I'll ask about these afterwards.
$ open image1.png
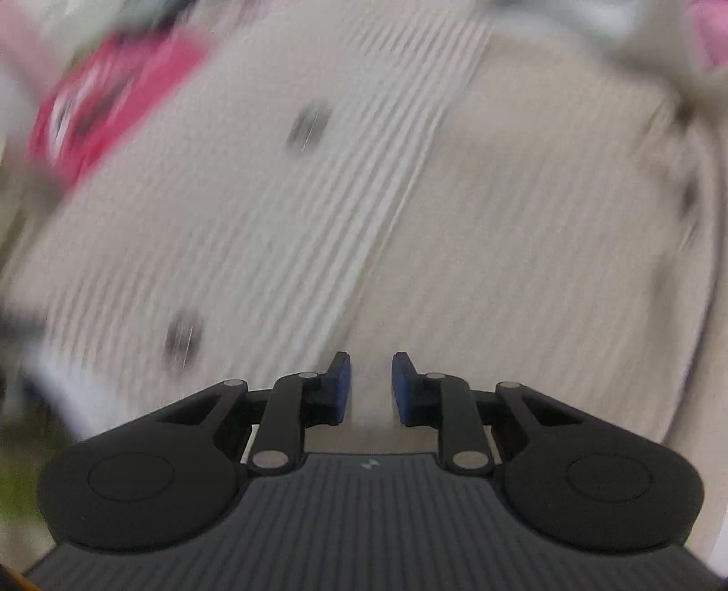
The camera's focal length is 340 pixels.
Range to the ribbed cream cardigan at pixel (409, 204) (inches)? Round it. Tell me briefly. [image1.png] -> Depth: 8 inches.
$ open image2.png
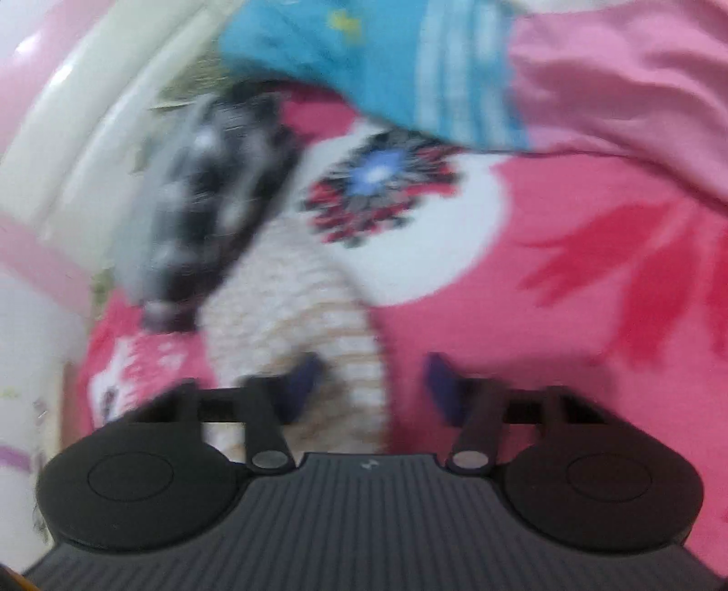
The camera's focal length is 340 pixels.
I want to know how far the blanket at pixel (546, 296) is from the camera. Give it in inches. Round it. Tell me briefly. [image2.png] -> The camera is 5 inches from the blanket at pixel (546, 296).
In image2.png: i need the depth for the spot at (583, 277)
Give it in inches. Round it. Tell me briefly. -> That's 5 inches.
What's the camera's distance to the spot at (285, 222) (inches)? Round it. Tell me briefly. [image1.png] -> Roughly 8 inches.
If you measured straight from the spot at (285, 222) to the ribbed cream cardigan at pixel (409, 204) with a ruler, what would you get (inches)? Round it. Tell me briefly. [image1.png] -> I'd say 3 inches.
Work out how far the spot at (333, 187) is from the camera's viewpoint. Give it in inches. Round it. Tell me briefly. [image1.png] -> The depth is 9 inches.
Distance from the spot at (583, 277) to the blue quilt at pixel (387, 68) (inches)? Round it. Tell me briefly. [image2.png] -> ~7 inches
